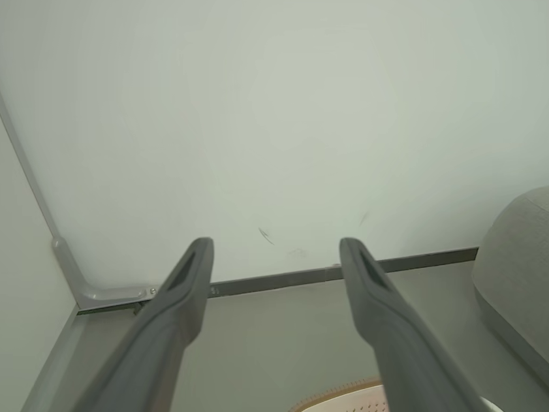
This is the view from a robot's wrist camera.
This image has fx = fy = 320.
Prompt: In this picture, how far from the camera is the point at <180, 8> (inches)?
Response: 23.0in.

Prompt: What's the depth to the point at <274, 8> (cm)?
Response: 60.0cm.

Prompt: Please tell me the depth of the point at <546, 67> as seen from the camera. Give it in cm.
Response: 69.4cm.

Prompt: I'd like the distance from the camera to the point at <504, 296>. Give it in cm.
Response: 59.5cm.

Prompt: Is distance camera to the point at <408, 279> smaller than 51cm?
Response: No.

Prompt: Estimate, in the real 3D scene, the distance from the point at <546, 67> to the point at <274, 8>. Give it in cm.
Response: 63.8cm.

